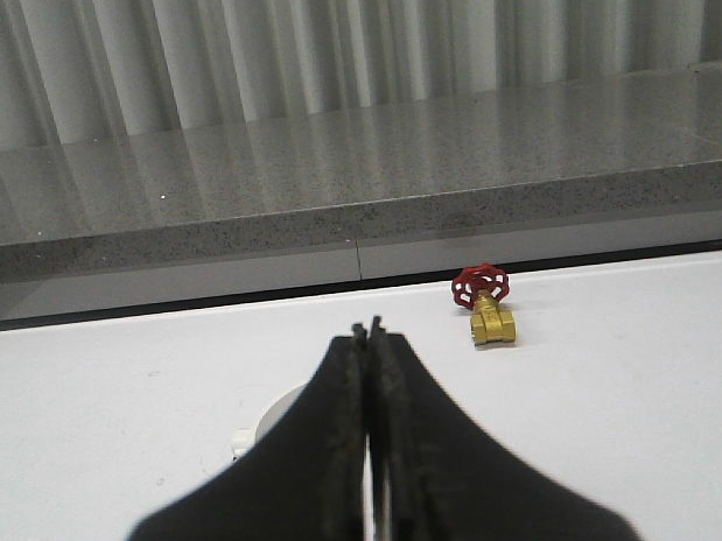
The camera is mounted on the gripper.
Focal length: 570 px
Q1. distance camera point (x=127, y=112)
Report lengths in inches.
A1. about 43.4 inches

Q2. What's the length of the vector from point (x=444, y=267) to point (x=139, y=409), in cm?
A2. about 32.1 centimeters

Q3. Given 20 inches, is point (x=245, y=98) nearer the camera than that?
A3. no

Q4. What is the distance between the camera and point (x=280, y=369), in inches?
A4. about 19.6 inches

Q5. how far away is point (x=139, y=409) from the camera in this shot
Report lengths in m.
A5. about 0.474 meters

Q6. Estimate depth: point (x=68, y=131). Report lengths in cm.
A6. about 111.4 centimeters

